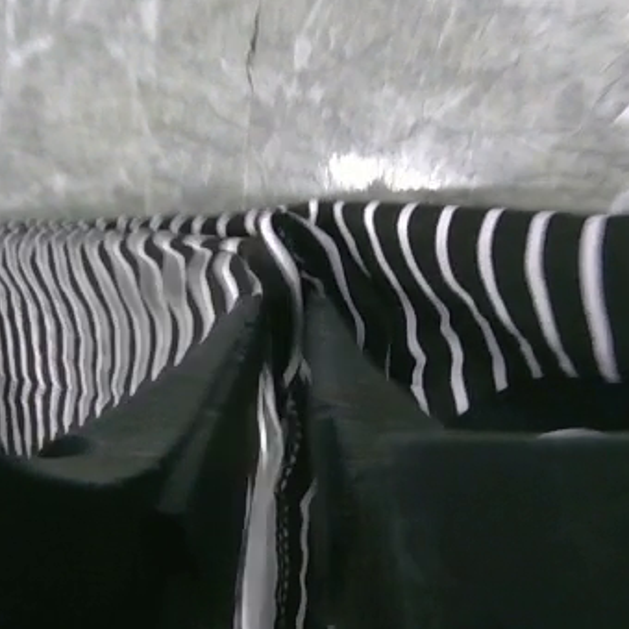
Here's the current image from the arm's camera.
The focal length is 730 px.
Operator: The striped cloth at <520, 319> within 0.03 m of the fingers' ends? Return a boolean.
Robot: False
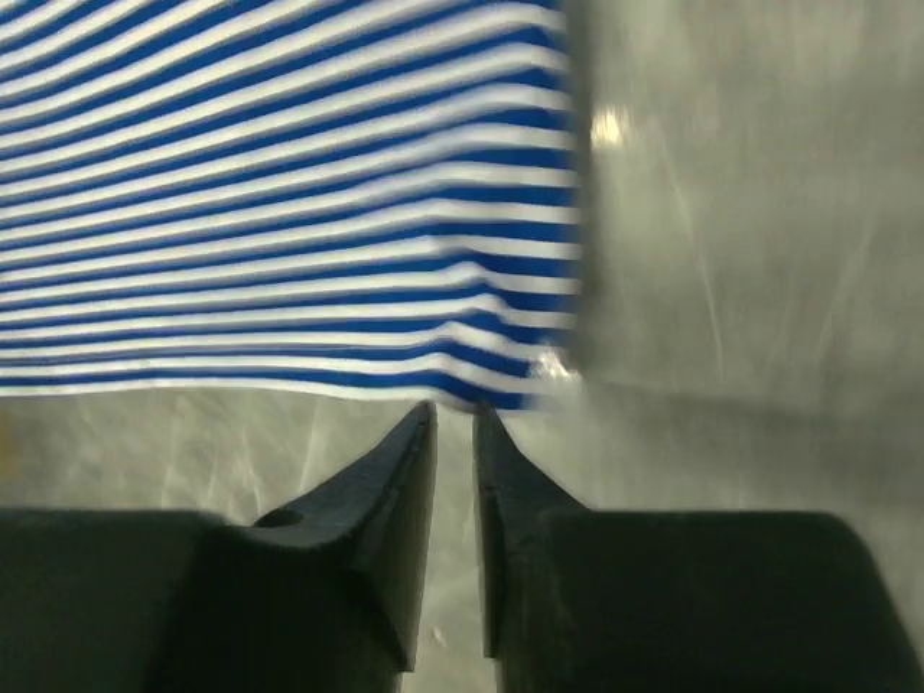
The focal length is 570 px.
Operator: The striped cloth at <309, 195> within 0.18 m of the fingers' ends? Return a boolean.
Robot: True
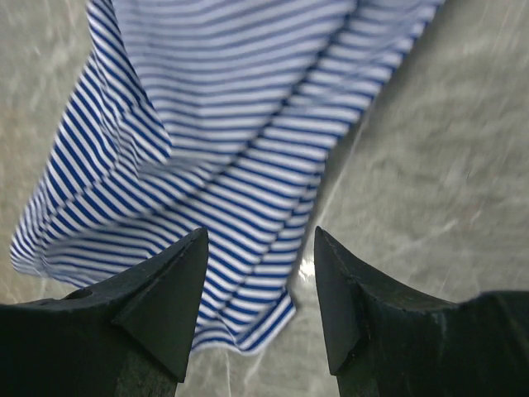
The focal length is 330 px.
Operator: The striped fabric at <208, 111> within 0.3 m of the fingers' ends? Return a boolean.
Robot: True
